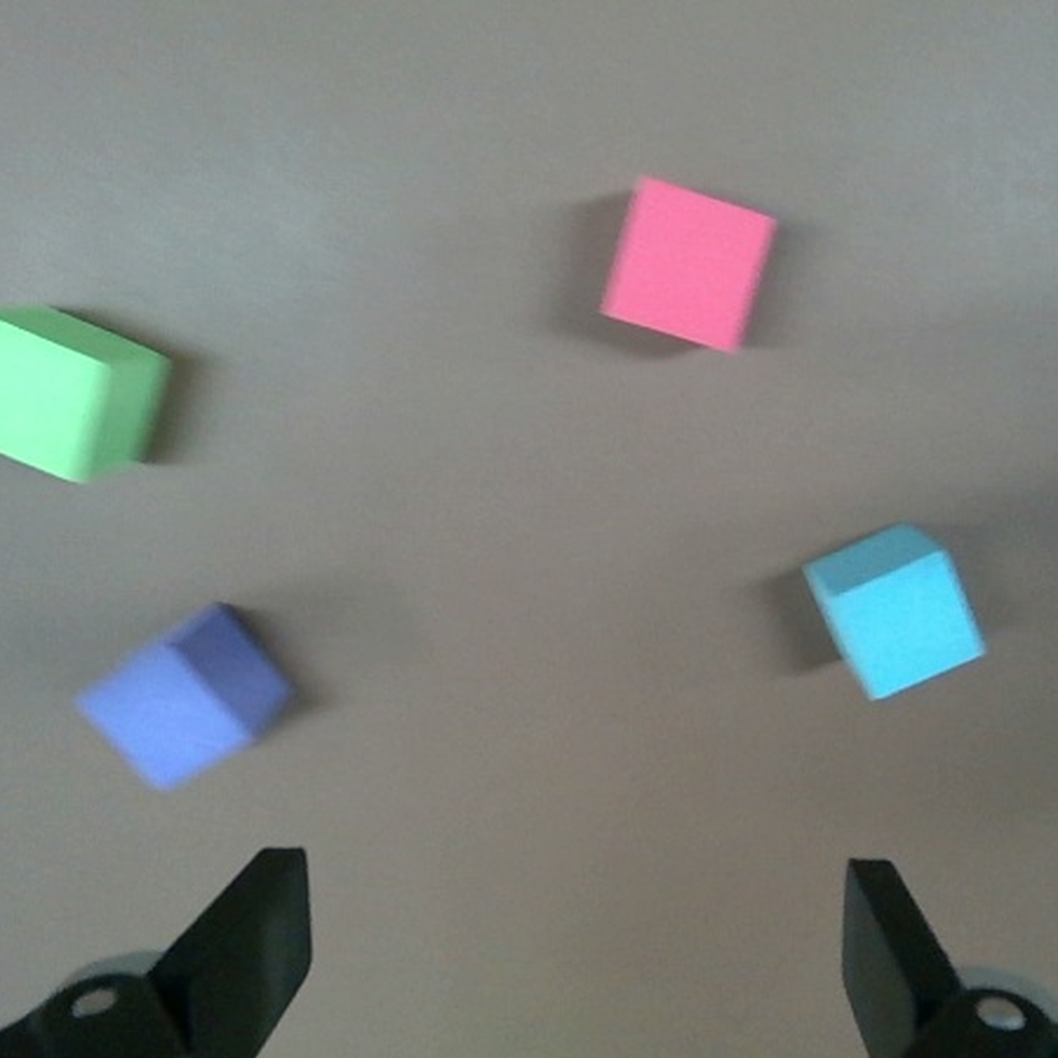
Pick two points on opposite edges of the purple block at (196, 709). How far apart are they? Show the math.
Actual size ≈ 6.5 cm
Edge pixels: (149, 647), (229, 754)
Apparent size = sqrt((229 - 149)^2 + (754 - 647)^2) = 134 px
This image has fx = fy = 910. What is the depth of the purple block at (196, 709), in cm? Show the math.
Depth = focal length * actual size / apparent size = 910 * 6.5 / 134 = 44.1 cm
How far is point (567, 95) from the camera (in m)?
0.43
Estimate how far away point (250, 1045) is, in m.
0.13
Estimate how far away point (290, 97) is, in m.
0.43
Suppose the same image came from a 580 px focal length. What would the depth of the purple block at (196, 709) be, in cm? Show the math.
Depth = focal length * actual size / apparent size = 580 * 6.5 / 134 = 28.1 cm
